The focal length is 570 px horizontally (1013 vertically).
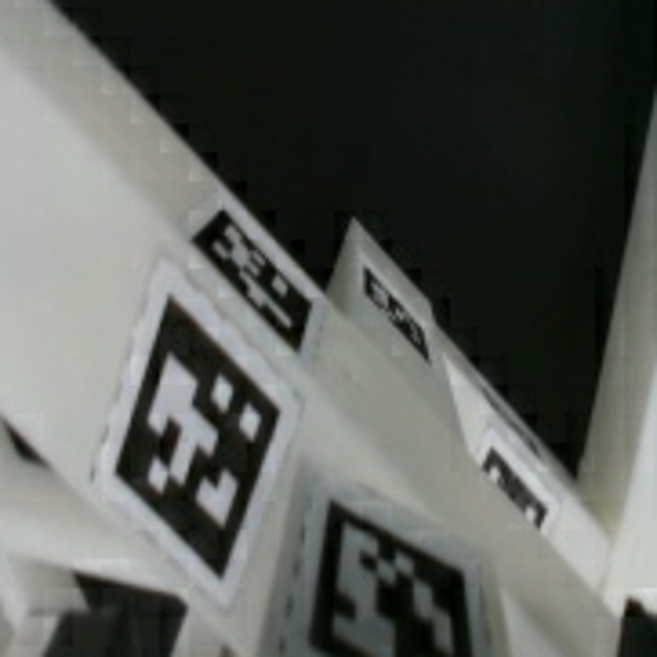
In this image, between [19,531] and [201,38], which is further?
[201,38]

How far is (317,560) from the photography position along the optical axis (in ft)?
0.240

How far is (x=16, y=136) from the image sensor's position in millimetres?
94

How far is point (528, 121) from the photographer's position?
7.09 inches

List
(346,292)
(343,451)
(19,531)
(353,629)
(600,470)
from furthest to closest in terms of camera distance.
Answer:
(600,470)
(346,292)
(19,531)
(343,451)
(353,629)

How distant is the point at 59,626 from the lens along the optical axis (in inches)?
2.94

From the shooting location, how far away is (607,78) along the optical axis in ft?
0.582

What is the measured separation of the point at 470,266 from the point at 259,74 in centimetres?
7.6

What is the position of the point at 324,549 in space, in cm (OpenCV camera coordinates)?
(0.0, 1.6, 7.5)

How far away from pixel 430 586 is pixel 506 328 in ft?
0.403

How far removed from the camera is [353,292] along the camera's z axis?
0.484 feet

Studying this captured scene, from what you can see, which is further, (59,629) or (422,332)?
(422,332)

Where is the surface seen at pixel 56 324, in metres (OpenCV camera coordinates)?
(-0.045, 0.000, 0.097)

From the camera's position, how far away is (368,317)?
0.140 m

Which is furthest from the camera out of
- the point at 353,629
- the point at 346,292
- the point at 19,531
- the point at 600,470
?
the point at 600,470

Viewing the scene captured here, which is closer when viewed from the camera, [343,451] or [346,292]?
[343,451]

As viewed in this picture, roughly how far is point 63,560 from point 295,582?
0.068 meters

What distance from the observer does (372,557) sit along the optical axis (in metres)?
0.077

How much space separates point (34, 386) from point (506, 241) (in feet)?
0.458

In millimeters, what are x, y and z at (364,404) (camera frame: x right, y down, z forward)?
(6, 8, 102)

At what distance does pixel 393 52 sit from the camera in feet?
0.589
